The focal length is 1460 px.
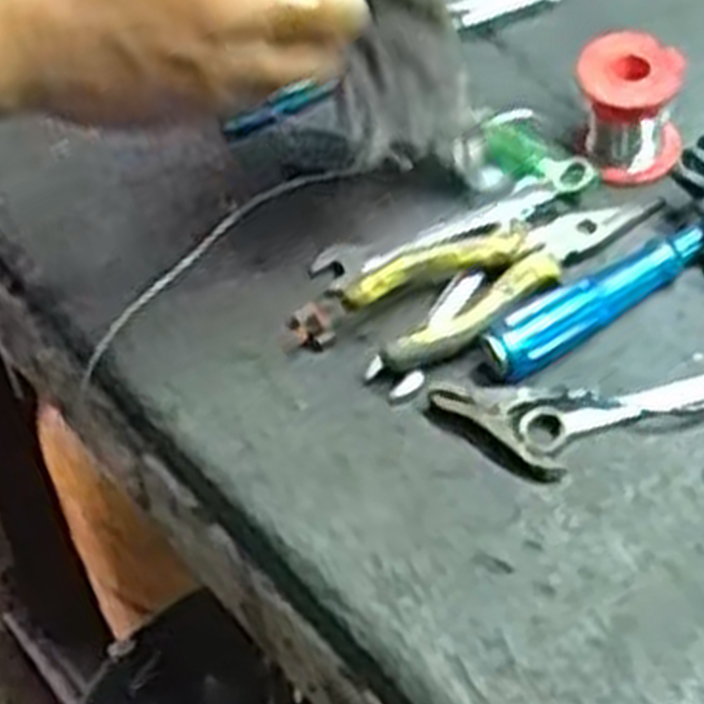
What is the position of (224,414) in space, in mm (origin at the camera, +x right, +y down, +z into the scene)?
(-57, 28, 667)

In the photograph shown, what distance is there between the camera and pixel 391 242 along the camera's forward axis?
726mm

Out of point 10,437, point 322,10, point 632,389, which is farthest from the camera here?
point 10,437

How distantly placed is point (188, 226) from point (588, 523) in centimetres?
26.8

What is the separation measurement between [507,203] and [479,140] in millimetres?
34

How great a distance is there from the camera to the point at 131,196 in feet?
2.67

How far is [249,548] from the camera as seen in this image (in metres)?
0.64

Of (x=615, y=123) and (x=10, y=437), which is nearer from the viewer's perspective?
(x=615, y=123)

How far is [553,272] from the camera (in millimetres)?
686

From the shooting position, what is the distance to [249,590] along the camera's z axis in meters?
0.66

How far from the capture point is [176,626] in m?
1.05

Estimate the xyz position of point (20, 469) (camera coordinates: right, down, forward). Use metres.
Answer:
(-0.326, 0.117, 1.461)

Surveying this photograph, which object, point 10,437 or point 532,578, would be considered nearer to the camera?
point 532,578

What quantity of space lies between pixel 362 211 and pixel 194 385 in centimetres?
13.1

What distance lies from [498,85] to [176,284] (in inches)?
8.84

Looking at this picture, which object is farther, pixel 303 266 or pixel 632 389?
pixel 303 266

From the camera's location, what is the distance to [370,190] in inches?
29.45

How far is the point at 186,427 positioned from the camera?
2.184 feet

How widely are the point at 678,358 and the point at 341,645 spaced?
20.2 centimetres

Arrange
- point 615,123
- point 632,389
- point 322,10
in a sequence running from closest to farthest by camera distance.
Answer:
1. point 322,10
2. point 632,389
3. point 615,123

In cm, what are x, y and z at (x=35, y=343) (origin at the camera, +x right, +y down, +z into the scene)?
(-15.9, -0.4, 75.0)

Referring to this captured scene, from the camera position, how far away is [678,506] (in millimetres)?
605

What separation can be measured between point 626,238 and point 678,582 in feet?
0.65
